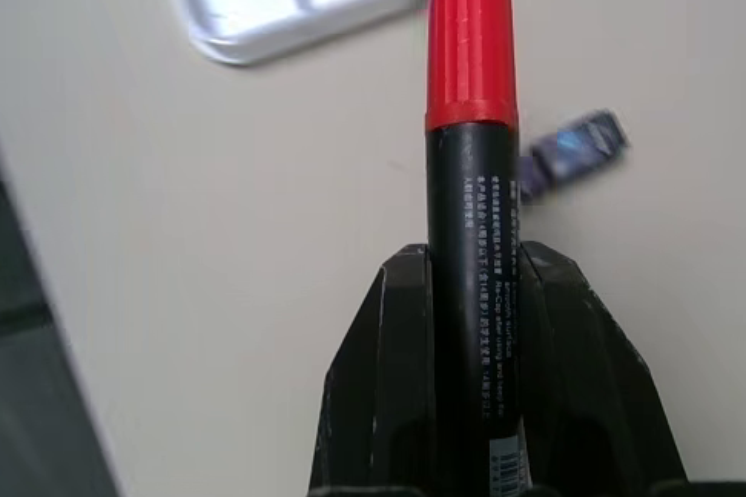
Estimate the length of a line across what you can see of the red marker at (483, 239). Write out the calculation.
Actual size ≈ 1.6 cm
Opposite edges: (428, 241), (517, 239)
Apparent size = √((517 - 428)² + (241 - 239)²) = 89 px
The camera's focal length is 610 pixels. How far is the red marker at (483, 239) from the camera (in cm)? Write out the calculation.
Distance = focal length · actual size / apparent size = 610 · 1.6 / 89 = 11.0 cm
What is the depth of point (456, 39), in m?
0.112
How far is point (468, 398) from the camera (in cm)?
10.4
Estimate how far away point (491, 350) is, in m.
0.105
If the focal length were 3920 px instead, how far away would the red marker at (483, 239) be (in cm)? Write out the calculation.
Distance = focal length · actual size / apparent size = 3920 · 1.6 / 89 = 70.5 cm
